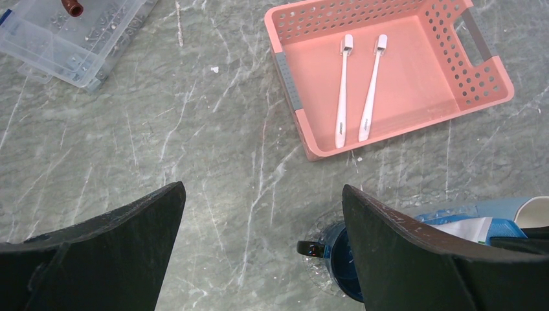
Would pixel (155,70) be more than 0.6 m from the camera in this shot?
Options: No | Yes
No
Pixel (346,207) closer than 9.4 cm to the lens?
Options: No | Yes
No
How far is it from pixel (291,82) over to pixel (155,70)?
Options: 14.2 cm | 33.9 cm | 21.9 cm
21.9 cm
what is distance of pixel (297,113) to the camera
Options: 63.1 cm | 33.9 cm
33.9 cm
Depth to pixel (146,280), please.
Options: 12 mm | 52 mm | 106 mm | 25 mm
106 mm
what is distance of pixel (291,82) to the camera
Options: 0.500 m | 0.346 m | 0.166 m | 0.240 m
0.346 m
